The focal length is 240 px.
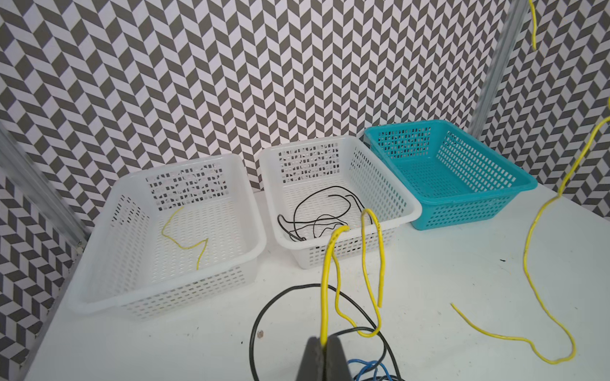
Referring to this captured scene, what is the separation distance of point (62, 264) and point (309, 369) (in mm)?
741

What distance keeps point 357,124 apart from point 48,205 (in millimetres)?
750

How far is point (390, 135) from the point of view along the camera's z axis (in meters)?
0.720

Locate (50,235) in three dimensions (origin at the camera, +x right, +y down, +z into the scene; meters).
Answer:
(-0.544, 0.094, 0.545)

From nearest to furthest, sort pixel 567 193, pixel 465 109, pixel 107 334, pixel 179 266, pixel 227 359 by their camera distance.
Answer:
pixel 227 359 < pixel 107 334 < pixel 179 266 < pixel 567 193 < pixel 465 109

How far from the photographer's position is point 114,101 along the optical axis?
55.1 cm

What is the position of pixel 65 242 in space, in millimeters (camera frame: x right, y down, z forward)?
(-545, 115, 577)

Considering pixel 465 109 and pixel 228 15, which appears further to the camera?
pixel 465 109

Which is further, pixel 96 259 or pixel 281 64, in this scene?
pixel 281 64

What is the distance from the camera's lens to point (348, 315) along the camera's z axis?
15.19 inches

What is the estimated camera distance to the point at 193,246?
1.732 feet

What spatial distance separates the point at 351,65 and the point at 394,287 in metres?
0.508

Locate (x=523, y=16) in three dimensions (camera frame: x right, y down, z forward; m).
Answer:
(0.587, -0.439, 0.658)

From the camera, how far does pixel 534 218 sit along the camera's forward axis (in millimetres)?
535

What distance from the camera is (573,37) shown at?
22.46 inches

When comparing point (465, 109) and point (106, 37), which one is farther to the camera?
point (465, 109)

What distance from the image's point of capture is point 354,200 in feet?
1.992

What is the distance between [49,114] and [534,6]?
1145mm

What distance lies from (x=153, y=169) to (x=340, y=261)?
0.479m

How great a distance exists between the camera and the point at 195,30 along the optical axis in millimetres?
532

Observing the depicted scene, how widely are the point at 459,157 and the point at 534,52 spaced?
1.078ft

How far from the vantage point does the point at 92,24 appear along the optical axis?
19.28 inches

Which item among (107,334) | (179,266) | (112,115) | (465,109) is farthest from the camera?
(465,109)
